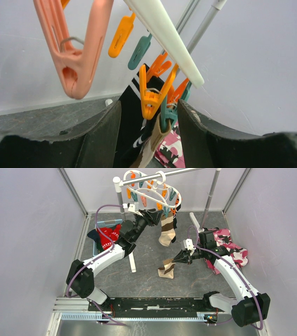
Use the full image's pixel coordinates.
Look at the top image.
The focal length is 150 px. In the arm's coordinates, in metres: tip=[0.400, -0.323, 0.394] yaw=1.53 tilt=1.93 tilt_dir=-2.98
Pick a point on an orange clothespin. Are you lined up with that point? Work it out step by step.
Orange clothespin: pixel (151, 95)
Going straight down, the gripper lands at: (148, 103)
Gap right in the picture: about 0.001 m
Gap up in the picture: about 0.010 m
Picture right, in the arm's axes = (cos(yaw), sin(yaw)) = (cos(1.53), sin(1.53)) = (0.041, 0.999)
Picture up, in the arm's axes = (-sin(yaw), cos(yaw)) = (-0.999, 0.041)
Move = gap right * picture right + gap up * picture up = 0.001 * (0.041, 0.999) + 0.010 * (-0.999, 0.041) = (-0.010, 0.001) m
Target = tip + move = (0.400, -0.323) + (-0.010, 0.001) = (0.390, -0.322) m
Length of the move = sqrt((-0.010)^2 + 0.001^2) = 0.010 m
Lined up (within 0.02 m)? 0.010 < 0.02, so yes
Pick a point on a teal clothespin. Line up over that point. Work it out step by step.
Teal clothespin: pixel (164, 117)
Going straight down, the gripper lands at: (148, 103)
Gap right in the picture: about 0.027 m
Gap up in the picture: about 0.010 m (measured parallel to the ground, though from here the point appears below the landing spot)
Picture right, in the arm's axes = (cos(yaw), sin(yaw)) = (cos(1.53), sin(1.53)) = (0.041, 0.999)
Picture up, in the arm's axes = (-sin(yaw), cos(yaw)) = (-0.999, 0.041)
Move = gap right * picture right + gap up * picture up = 0.027 * (0.041, 0.999) + 0.010 * (-0.999, 0.041) = (-0.009, 0.027) m
Target = tip + move = (0.400, -0.323) + (-0.009, 0.027) = (0.391, -0.296) m
Length of the move = sqrt((-0.009)^2 + 0.027^2) = 0.028 m
Lined up already (within 0.02 m)? 0.028 >= 0.02, so no
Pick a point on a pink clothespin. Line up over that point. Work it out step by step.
Pink clothespin: pixel (76, 59)
Going straight down, the gripper lands at: (148, 103)
Gap right in the picture: about -0.059 m
Gap up in the picture: about -0.049 m (measured parallel to the ground, though from here the point appears above the landing spot)
Picture right, in the arm's axes = (cos(yaw), sin(yaw)) = (cos(1.53), sin(1.53)) = (0.041, 0.999)
Picture up, in the arm's axes = (-sin(yaw), cos(yaw)) = (-0.999, 0.041)
Move = gap right * picture right + gap up * picture up = -0.059 * (0.041, 0.999) + (-0.049) * (-0.999, 0.041) = (0.047, -0.061) m
Target = tip + move = (0.400, -0.323) + (0.047, -0.061) = (0.447, -0.384) m
Length of the move = sqrt(0.047^2 + (-0.061)^2) = 0.077 m
Lined up already (within 0.02 m)? 0.077 >= 0.02, so no
